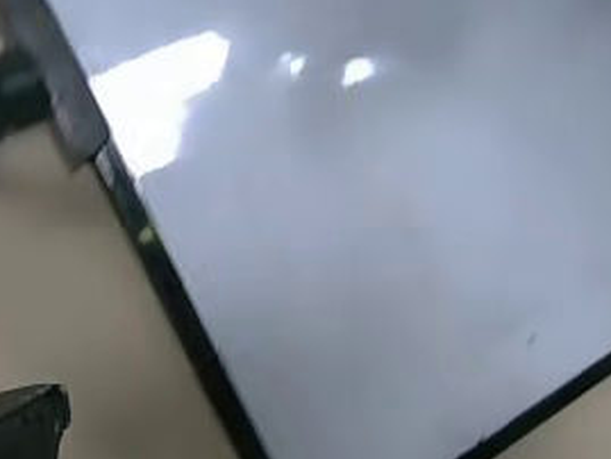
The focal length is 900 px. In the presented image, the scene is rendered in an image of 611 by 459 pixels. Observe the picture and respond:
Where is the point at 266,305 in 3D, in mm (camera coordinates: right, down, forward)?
(-7, 15, 169)

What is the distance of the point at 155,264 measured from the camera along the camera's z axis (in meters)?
0.162

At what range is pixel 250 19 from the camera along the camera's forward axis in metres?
0.177

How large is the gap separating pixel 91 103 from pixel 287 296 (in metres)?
0.050

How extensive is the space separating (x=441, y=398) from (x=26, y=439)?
0.109 metres

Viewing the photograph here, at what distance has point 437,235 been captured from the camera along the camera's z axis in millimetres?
187

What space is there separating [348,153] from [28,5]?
65 mm

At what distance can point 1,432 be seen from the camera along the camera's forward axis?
8.1 centimetres

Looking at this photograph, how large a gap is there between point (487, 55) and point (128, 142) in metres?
0.082

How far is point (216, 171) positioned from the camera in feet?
0.556

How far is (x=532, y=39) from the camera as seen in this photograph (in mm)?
206

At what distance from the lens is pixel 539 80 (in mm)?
205

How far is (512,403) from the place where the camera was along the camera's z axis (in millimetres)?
189

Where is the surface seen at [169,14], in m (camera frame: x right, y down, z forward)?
(-0.025, -0.039, 0.171)

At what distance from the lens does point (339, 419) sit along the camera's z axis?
17.1cm

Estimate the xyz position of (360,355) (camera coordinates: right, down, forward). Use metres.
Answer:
(0.011, 0.025, 0.175)

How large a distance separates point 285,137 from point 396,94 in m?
0.027

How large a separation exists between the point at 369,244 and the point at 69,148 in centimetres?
6.0
